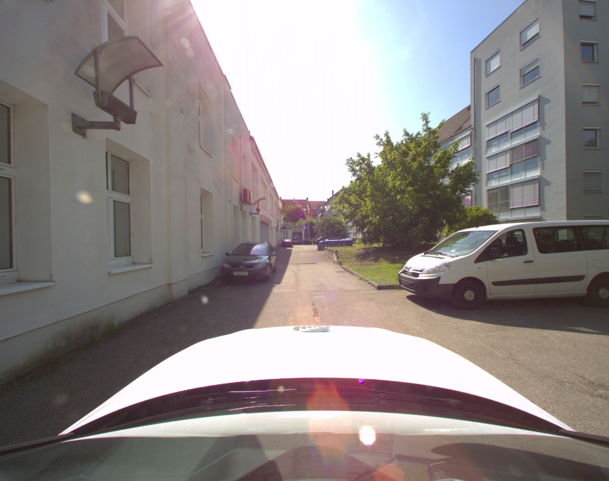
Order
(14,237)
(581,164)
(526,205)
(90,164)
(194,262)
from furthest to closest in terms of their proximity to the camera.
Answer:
(526,205), (581,164), (194,262), (90,164), (14,237)

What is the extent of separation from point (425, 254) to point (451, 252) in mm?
916

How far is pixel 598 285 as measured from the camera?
4940 millimetres

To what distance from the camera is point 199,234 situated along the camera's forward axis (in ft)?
24.7

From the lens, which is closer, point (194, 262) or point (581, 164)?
point (194, 262)

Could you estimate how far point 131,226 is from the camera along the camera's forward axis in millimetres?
5008

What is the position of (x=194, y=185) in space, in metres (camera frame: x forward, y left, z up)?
(7.21, 3.45, 1.69)

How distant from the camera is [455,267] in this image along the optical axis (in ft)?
16.1

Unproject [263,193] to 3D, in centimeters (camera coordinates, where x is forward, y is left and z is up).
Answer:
(2475, 444, 499)

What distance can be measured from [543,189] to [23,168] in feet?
86.1

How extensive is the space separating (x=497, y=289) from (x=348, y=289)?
3.49 metres

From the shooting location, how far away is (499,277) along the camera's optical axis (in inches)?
193

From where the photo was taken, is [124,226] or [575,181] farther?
[575,181]

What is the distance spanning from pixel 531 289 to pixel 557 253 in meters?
1.00

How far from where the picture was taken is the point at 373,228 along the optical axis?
14239 mm

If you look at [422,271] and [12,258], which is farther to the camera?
[422,271]

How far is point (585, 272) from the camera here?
16.1ft

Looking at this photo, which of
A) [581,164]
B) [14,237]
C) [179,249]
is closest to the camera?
[14,237]

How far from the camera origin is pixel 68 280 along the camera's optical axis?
127 inches

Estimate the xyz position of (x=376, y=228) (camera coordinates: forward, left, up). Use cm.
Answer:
(1414, -447, 72)

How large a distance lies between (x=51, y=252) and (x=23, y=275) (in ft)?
1.50

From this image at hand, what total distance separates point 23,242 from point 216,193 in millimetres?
6411

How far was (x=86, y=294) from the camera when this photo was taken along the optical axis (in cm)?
351
